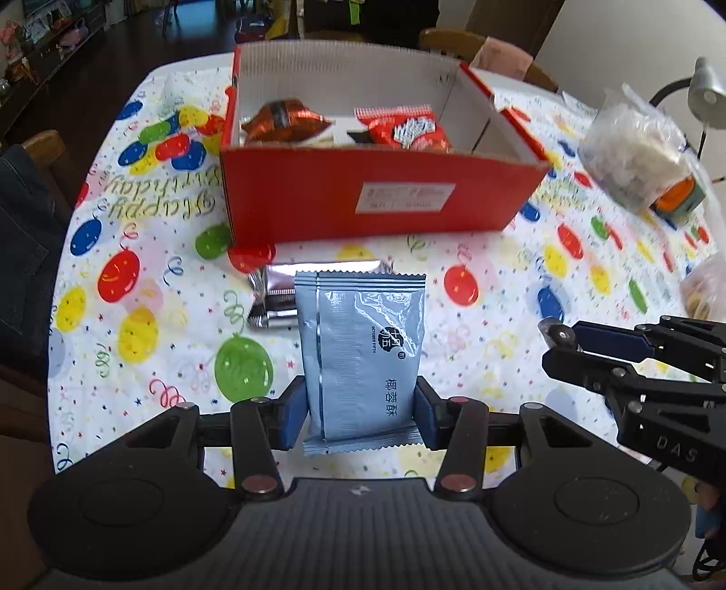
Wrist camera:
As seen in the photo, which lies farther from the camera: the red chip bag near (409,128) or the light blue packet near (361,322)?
The red chip bag.
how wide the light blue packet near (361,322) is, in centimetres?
5.0 cm.
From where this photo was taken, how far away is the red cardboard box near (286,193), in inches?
9.1 in.
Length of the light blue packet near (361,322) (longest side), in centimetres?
7.9 cm.
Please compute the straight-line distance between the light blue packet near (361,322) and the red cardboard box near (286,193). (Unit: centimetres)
13.4 cm.
